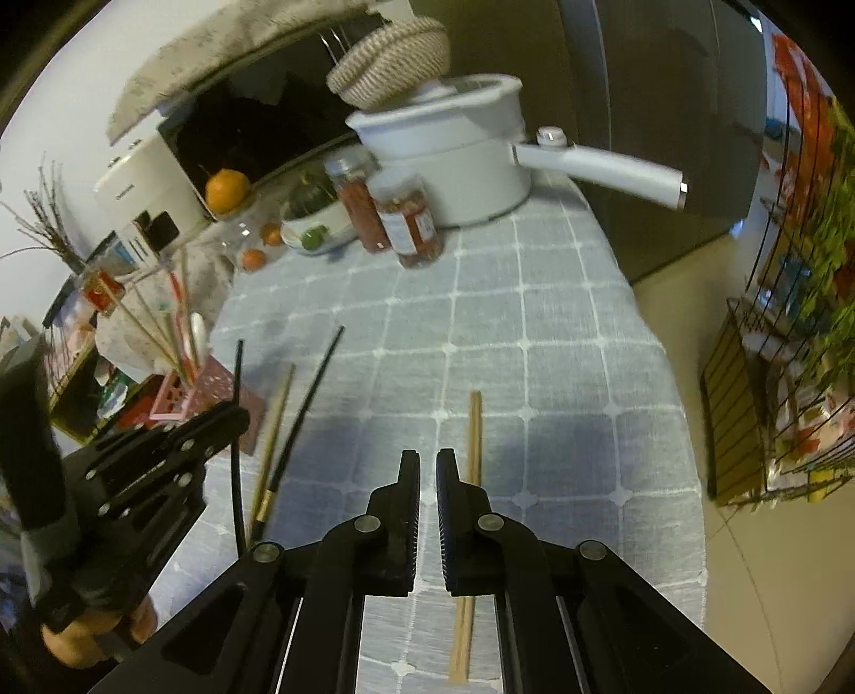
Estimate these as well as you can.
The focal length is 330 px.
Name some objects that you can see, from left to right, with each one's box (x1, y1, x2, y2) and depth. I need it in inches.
orange fruit: [205, 169, 250, 215], 15.2 in
orange fruit: [241, 248, 267, 272], 19.7 in
wooden chopstick: [247, 364, 295, 537], 12.7 in
orange fruit: [260, 222, 284, 246], 20.4 in
white bowl: [281, 201, 356, 256], 16.2 in
green fruit: [300, 225, 329, 251], 15.5 in
glass spice jar: [324, 145, 391, 253], 12.8 in
white electric pot: [346, 74, 688, 226], 11.4 in
glass spice jar: [367, 168, 442, 267], 12.1 in
wooden chopstick: [448, 391, 483, 684], 6.4 in

